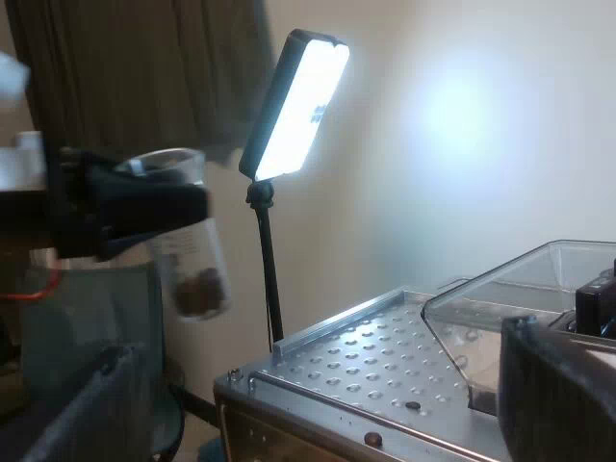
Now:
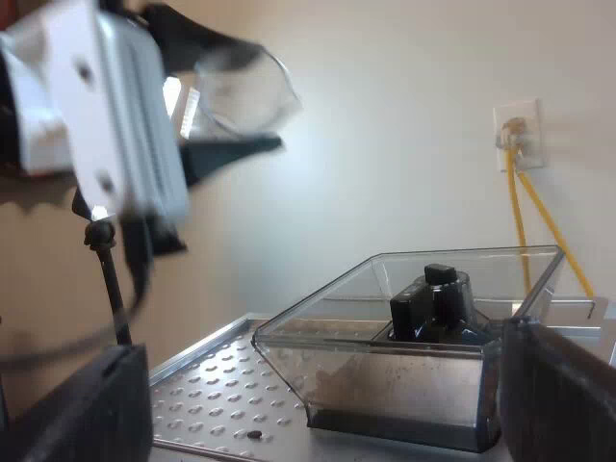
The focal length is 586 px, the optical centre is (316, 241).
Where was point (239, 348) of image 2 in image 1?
[394, 319]
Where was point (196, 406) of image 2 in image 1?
[354, 368]
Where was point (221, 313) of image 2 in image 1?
[364, 282]
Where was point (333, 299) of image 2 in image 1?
[502, 283]
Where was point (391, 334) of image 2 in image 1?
[571, 326]
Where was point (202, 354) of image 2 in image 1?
[358, 319]
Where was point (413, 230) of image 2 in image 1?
[581, 219]
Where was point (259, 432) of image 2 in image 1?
[417, 404]
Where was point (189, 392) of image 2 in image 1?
[346, 353]
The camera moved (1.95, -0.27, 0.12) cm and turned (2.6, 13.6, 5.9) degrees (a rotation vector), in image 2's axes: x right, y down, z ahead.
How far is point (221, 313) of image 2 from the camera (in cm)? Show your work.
Same point in image 1: (364, 282)
Lens distortion: small
Without the rotation = (364, 282) rotated by (-2.6, -13.6, -5.9) degrees = (230, 311)
Parallax in x = 230 - 221 = 9 px, too small to triangulate
Estimated depth ≈ 149.7 cm
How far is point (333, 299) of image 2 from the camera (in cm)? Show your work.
Same point in image 1: (502, 283)
Lens distortion: small
Without the rotation = (502, 283) rotated by (-2.6, -13.6, -5.9) degrees = (362, 296)
Parallax in x = 362 - 333 = 29 px
Pixels from centre = 362 - 316 = 46 px
Depth = (focal length × move right - pixels from centre × move ahead) / parallax = (586 × 1.95 - 46 × 0.12) / 29 = (1142.7 - 5.52) / 29 = 1137.18 / 29 = 39.2 cm
